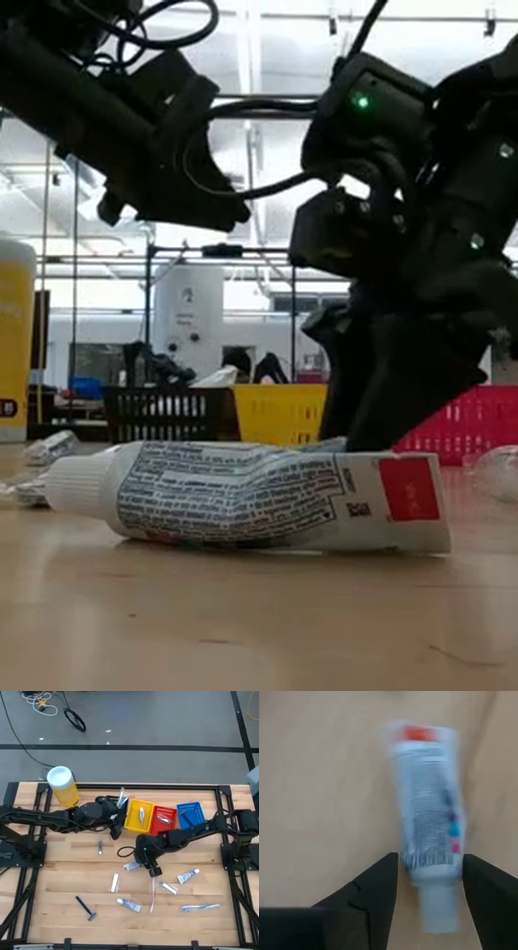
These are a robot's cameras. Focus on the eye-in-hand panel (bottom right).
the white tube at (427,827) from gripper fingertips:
0.7 in.
